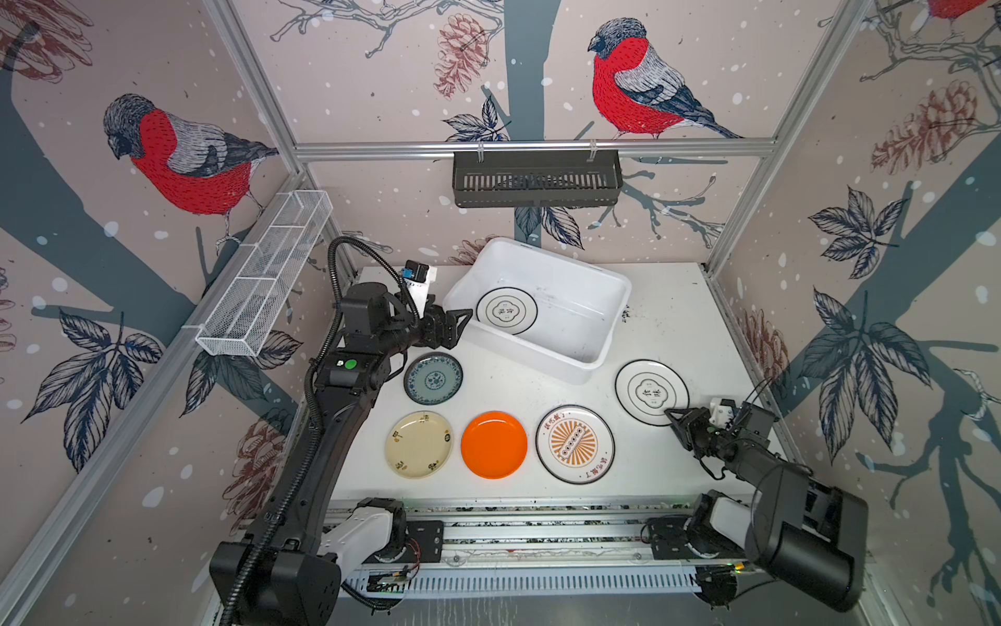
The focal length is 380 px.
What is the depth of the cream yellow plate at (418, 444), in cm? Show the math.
Endpoints: (418, 409), (418, 478)
Physical size: about 15.2 cm
Size in pixels = 478 - 409 = 69 px
Depth = focal length * physical size / size in pixels = 380 * 15.2 / 69 = 83.7 cm
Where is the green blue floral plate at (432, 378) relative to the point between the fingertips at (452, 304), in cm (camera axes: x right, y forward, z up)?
-9.0, 24.6, -19.4
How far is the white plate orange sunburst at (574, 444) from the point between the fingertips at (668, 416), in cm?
23.7
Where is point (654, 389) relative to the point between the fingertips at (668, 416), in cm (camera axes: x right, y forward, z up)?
-1.3, 5.2, 5.1
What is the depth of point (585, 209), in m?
1.12
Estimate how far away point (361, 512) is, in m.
0.62
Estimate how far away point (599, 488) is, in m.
0.81
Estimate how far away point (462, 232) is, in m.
1.17
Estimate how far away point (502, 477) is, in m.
0.81
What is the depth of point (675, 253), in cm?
122.2
